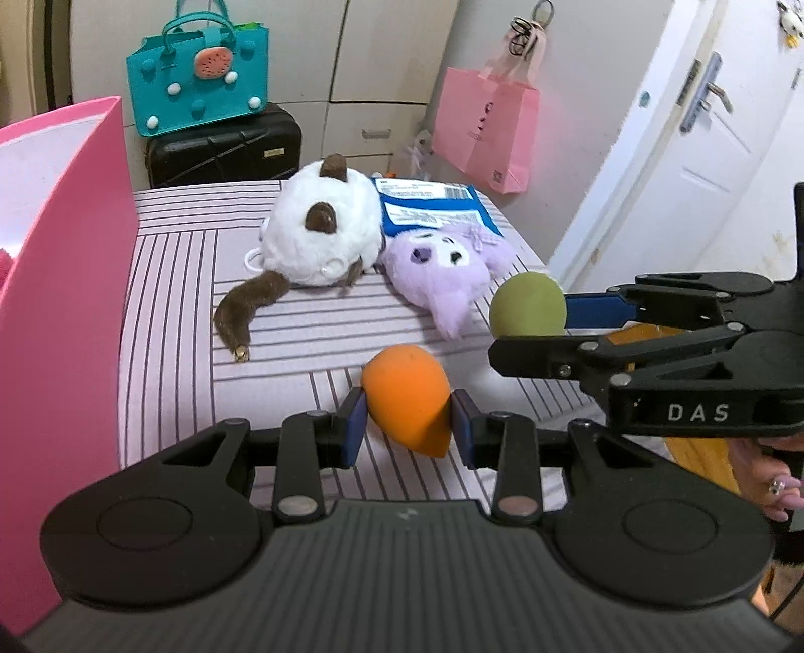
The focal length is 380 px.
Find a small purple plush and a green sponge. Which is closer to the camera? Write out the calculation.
Small purple plush: at (445, 268), depth ≈ 23.1 cm
Green sponge: at (528, 305), depth ≈ 17.2 cm
Comparison: 17.2 < 23.1
Closer to the camera: green sponge
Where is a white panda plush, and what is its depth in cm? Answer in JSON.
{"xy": [322, 234], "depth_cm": 20.3}
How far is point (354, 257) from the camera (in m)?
0.220
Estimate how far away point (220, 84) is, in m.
0.584
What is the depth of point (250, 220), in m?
0.273
